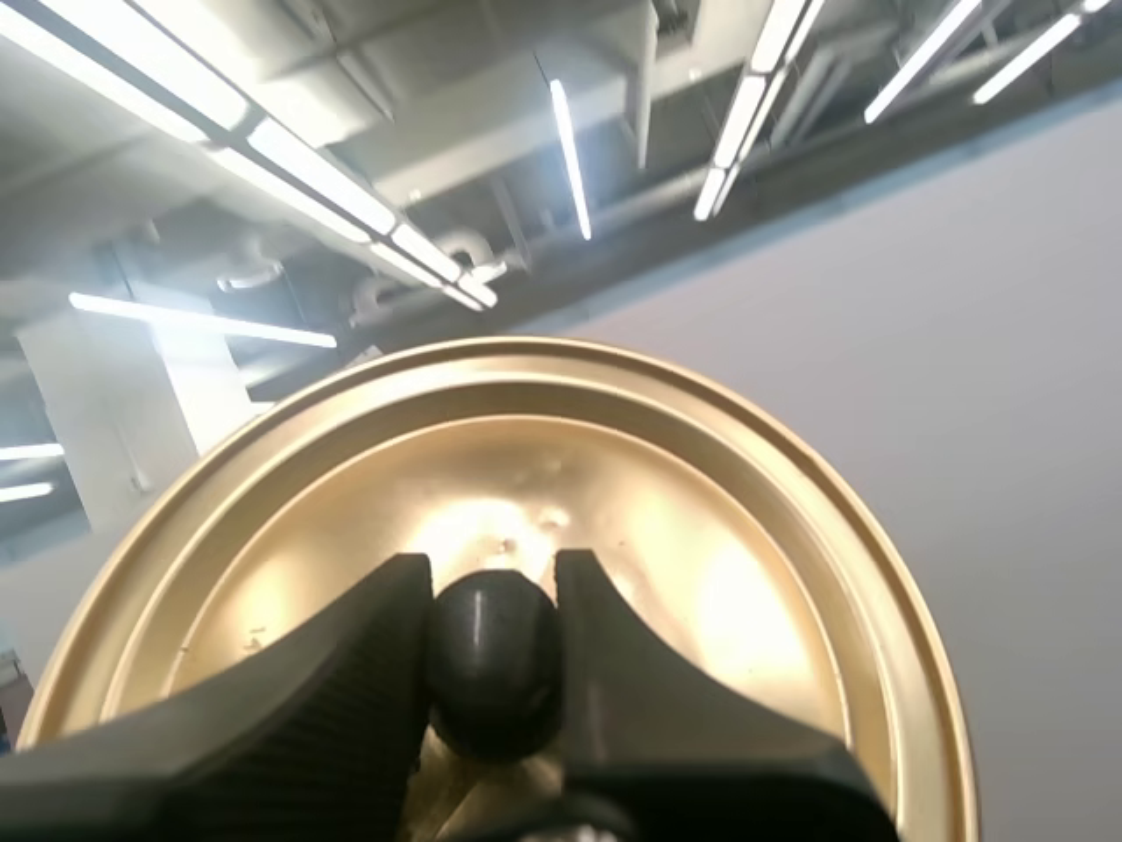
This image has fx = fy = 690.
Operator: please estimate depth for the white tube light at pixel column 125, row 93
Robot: 162.2 cm
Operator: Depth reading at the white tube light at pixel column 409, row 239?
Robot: 336.1 cm
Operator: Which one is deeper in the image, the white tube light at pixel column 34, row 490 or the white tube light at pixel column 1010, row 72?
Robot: The white tube light at pixel column 1010, row 72
